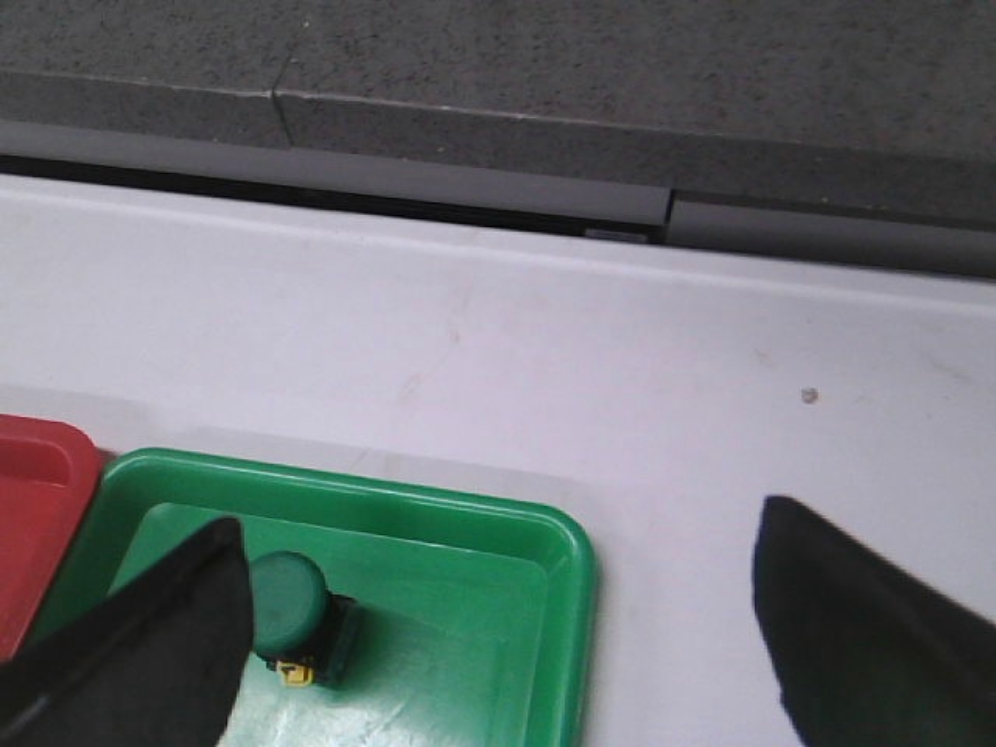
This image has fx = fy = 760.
Q1. Sweeping right in the camera image, does the gripper travel toward or away from the green cap at (288, 582)?
1) away from
2) toward
A1. 1)

Q2. Do you agree or disagree: the gripper isn't to the left of the green cap at (288, 582) in the wrist camera image.
1) disagree
2) agree
A2. 2)

